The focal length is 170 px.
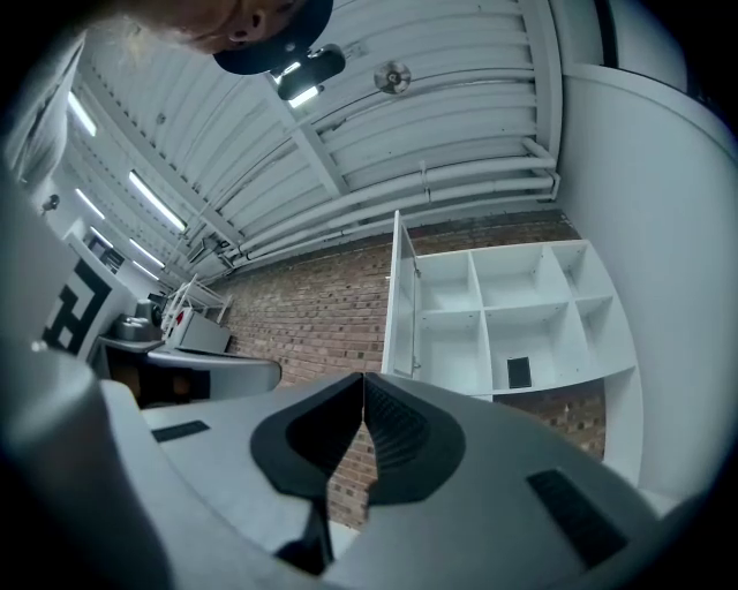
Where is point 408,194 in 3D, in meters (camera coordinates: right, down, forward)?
(0.342, -0.838, 1.372)

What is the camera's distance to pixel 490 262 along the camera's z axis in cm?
79.8

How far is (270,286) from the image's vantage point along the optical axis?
1898 millimetres

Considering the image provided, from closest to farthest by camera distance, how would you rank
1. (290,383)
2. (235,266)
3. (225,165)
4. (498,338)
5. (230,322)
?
(498,338) < (290,383) < (225,165) < (230,322) < (235,266)

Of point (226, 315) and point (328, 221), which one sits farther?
point (226, 315)

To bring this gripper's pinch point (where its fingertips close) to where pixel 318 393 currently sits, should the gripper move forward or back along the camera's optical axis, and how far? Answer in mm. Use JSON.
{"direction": "back", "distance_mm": 33}

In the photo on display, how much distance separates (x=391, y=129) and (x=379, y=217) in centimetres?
72.5

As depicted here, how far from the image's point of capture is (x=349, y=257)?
158.1 centimetres

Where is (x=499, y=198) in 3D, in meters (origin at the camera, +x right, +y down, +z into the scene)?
(0.975, -0.690, 1.029)

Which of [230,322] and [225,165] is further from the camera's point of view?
[230,322]

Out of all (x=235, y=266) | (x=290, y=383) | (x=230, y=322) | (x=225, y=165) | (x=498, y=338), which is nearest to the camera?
(x=498, y=338)

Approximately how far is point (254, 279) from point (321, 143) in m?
1.920

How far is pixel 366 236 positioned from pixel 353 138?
0.880m

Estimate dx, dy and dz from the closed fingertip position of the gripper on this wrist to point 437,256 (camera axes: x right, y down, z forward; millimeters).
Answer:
(352, -228, 730)

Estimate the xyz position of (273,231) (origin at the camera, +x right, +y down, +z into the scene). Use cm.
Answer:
(-99.6, -62.9, 163.9)

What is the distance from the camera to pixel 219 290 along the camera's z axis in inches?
105.27

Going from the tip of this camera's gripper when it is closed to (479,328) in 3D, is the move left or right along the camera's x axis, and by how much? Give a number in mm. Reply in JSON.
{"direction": "right", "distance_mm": 463}

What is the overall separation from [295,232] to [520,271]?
6.844 ft

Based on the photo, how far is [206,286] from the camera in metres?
3.155

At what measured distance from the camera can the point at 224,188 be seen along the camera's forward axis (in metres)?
1.585

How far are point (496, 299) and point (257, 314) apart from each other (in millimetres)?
2131

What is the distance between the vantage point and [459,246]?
1.160 m

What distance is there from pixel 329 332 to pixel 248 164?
74.06 inches

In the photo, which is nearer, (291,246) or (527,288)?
(527,288)

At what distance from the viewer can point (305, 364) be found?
1.161m

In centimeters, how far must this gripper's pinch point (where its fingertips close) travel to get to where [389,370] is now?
30.8

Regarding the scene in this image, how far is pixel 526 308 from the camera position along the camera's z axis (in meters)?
0.561
